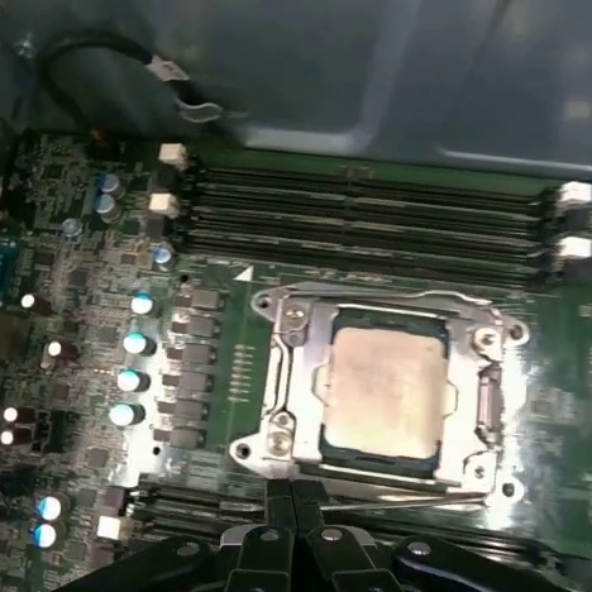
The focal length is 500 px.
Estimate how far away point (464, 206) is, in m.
0.195
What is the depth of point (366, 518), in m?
0.176
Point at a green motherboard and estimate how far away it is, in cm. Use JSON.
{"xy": [585, 456], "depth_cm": 17.8}
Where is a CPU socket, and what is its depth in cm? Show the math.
Position in the image: (382, 401)
Endpoints: (266, 374), (500, 408)
Apparent size = √((500 − 266)² + (408 − 374)²) = 236 px
Actual size ≈ 8.5 cm
Distance = focal length × actual size / apparent size = 500 × 8.5 / 236 = 18.0 cm
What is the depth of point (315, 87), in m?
0.170
